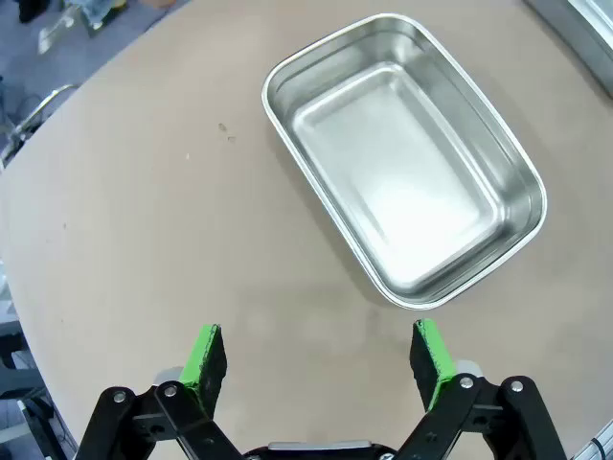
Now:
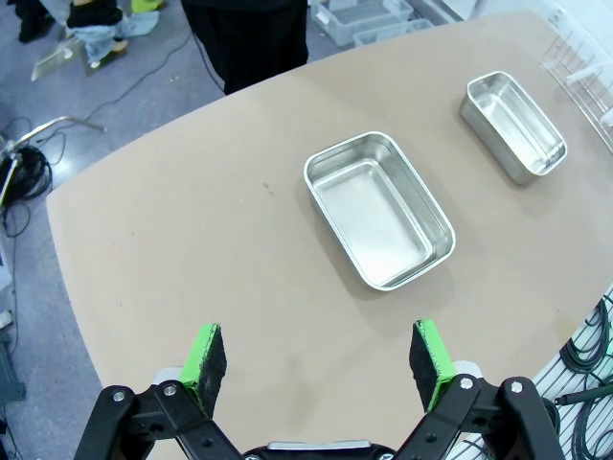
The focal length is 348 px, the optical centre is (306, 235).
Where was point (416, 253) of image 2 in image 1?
[478, 219]
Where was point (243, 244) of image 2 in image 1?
[195, 226]
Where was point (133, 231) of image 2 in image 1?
[67, 222]
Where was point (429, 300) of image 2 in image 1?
[500, 299]
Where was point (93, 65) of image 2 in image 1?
[95, 27]
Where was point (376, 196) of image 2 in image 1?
[405, 124]
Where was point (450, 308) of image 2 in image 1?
[533, 309]
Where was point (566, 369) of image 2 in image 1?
out of view
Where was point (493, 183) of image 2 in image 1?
[587, 97]
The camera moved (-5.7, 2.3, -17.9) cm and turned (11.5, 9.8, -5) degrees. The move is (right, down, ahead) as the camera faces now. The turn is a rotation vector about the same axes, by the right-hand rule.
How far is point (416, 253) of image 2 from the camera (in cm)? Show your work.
In image 1: (478, 219)
Lens distortion: too large to triangulate
Depth by eye: about 42.8 cm
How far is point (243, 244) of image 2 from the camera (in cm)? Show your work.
In image 1: (195, 226)
Lens distortion: small
With the camera's turn undone = (195, 226) rotated by (-11.5, -9.8, 5) degrees = (121, 285)
Shift in x = 121 - 243 = -122 px
Pixels from centre = 121 - 306 = -185 px
Depth = (focal length * move right - pixels from centre * move ahead) / shift = (348 * (-5.7) - (-185) * (-17.9)) / (-122) = (-1983.6 - 3311.5) / (-122) = -5295.1 / (-122) = 43.4 cm
